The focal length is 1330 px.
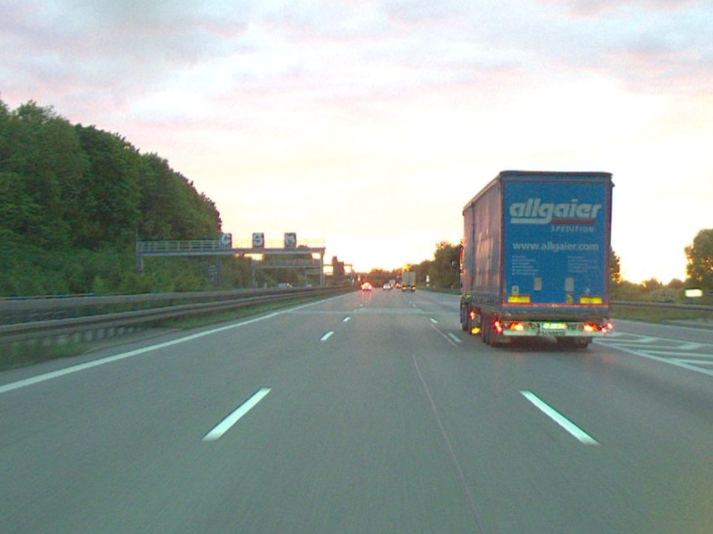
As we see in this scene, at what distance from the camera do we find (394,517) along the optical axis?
874cm

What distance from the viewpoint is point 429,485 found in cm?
1001

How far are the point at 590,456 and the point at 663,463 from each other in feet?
2.25

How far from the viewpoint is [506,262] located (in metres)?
29.3

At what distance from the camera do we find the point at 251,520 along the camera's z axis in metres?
8.63

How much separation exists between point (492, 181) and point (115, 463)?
77.0 ft

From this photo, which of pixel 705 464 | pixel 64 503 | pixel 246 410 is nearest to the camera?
pixel 64 503

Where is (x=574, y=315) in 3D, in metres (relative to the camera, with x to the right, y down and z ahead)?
(5.32, 1.13, 32.34)

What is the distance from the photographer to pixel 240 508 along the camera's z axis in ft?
29.7

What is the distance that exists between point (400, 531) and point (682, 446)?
5.17 metres

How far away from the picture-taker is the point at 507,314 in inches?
1165

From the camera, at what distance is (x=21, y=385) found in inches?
784

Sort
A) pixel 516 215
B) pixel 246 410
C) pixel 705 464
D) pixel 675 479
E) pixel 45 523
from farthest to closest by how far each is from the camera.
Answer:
pixel 516 215
pixel 246 410
pixel 705 464
pixel 675 479
pixel 45 523

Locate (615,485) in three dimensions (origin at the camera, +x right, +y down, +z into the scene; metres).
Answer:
(1.98, 1.59, 10.10)

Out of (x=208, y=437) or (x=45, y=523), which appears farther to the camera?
(x=208, y=437)

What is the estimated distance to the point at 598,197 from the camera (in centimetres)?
2953

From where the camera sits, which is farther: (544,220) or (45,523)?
(544,220)

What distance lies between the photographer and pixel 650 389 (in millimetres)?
19306

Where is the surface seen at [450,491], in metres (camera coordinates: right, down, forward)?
(0.70, 1.58, 9.82)

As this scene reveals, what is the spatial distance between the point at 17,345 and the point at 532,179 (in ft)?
38.3

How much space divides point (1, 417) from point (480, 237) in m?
23.6

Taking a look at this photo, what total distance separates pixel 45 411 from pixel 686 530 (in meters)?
9.52
